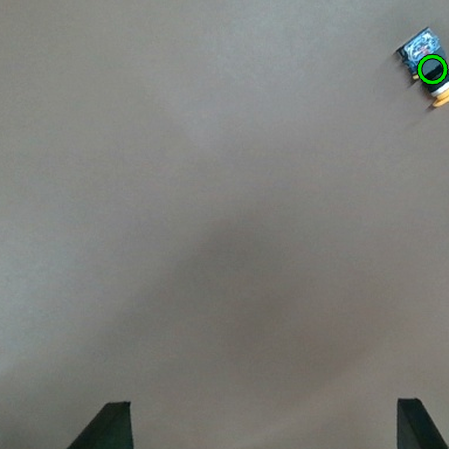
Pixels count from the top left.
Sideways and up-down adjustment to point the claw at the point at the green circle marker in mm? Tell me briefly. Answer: About 162 millimetres to the right and 208 millimetres up.
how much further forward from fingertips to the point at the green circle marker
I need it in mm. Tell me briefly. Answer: 342 millimetres along the approach axis.
